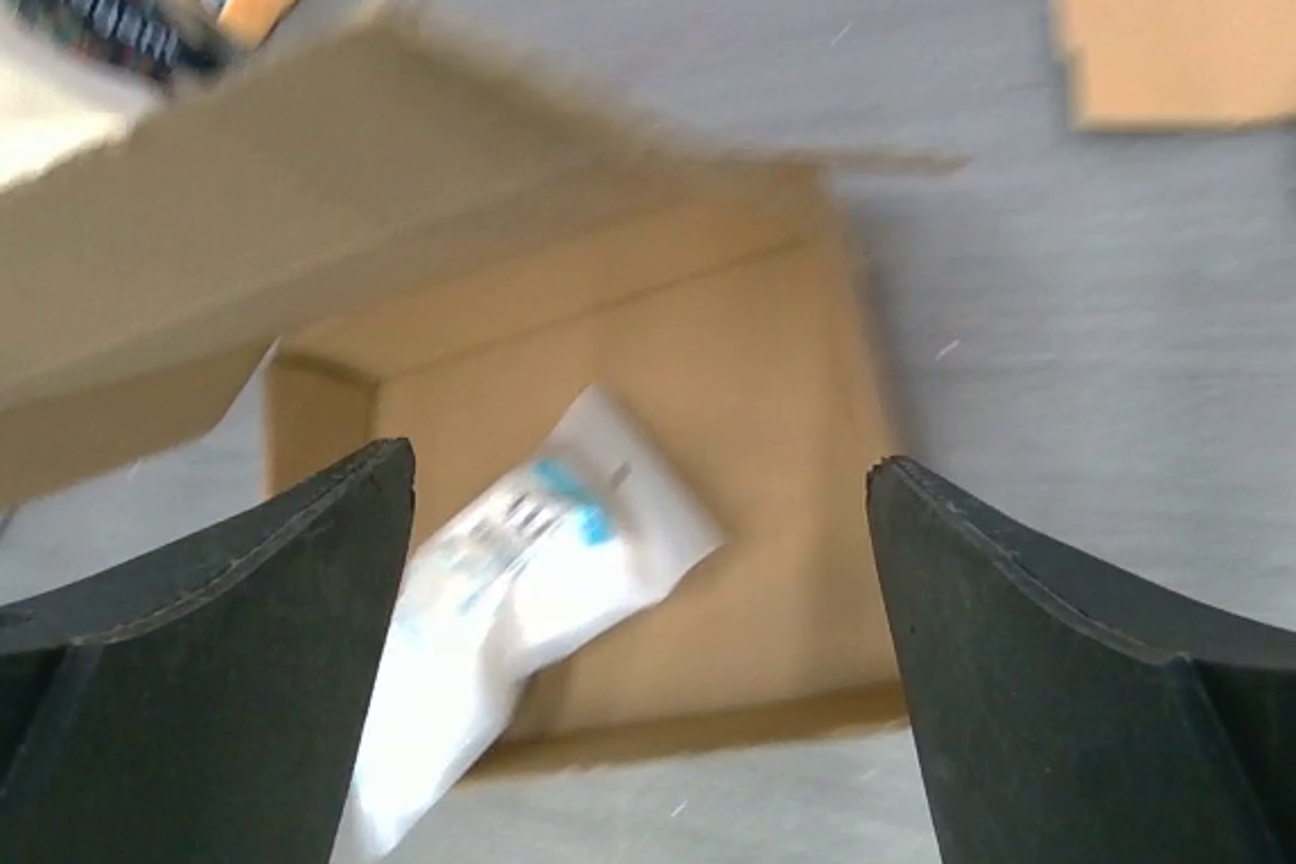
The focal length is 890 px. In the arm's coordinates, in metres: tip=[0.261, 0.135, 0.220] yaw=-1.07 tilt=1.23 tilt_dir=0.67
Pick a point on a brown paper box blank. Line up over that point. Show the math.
Brown paper box blank: at (1229, 16)
Where the gripper would land: (882, 570)
Error right in the picture ≈ 0.142 m
Error up in the picture ≈ 0.191 m
Picture right, in the arm's axes = (cos(yaw), sin(yaw)) = (cos(-1.07), sin(-1.07)) = (0.480, -0.877)
Picture up, in the arm's axes = (-sin(yaw), cos(yaw)) = (0.877, 0.480)
Move = error right × picture right + error up × picture up = 0.142 × (0.480, -0.877) + 0.191 × (0.877, 0.480) = (0.236, -0.033) m
Target = tip + move = (0.261, 0.135) + (0.236, -0.033) = (0.497, 0.102) m
Length of the move = √(0.236² + (-0.033)²) = 0.238 m
Already lined up (within 0.02 m)? 0.238 ≥ 0.02, so no
